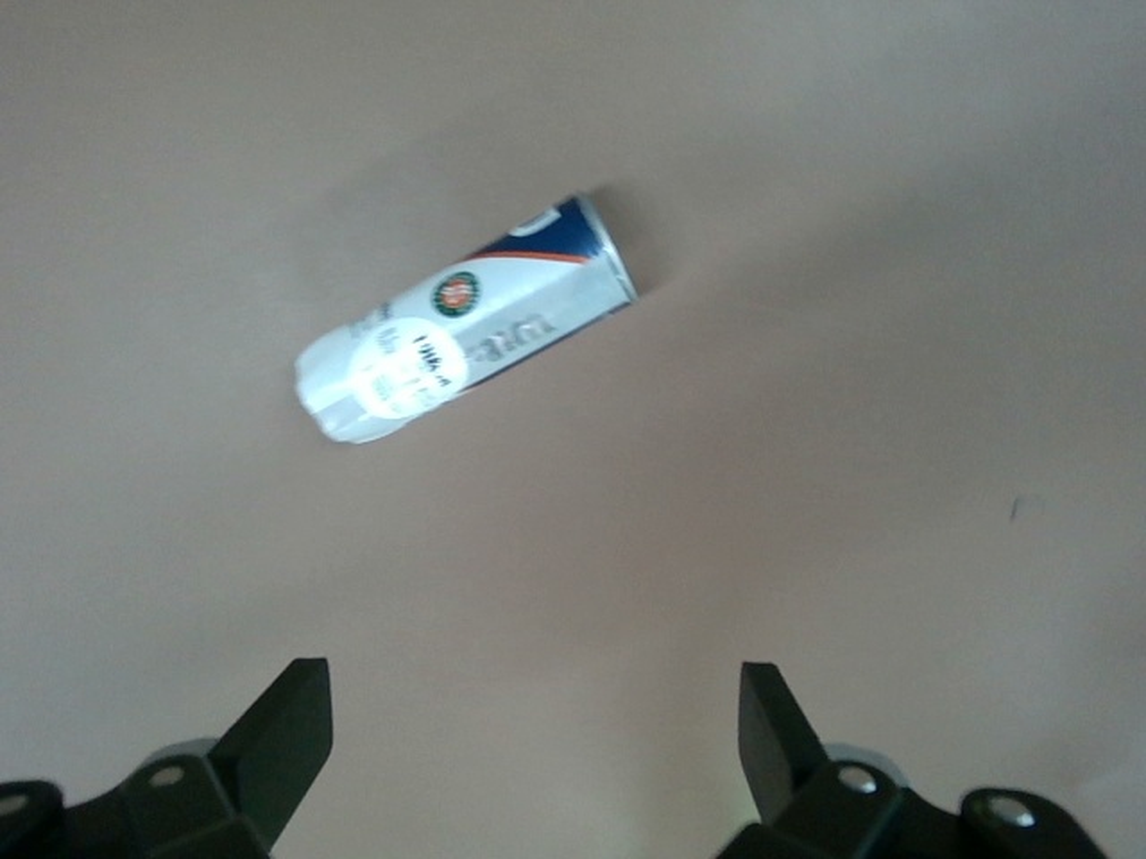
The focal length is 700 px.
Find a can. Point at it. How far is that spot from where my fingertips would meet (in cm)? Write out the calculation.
Where the fingertips would meet: pixel (535, 699), depth ≈ 16.4 cm
Can: pixel (462, 346), depth ≈ 41.0 cm
Ahead = object depth - fingertip depth = 41.0 - 16.4 = 24.6 cm
Right of the fingertips ≈ -5.8 cm
Down from the fingertips ≈ -11.6 cm
Straight-line distance = sqrt(ahead^2 + right^2 + down^2) = sqrt(24.6^2 + (-5.8)^2 + (-11.6)^2) = 27.8 cm
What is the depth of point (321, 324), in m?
0.475
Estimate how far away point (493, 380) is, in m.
0.489
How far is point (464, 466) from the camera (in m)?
0.507
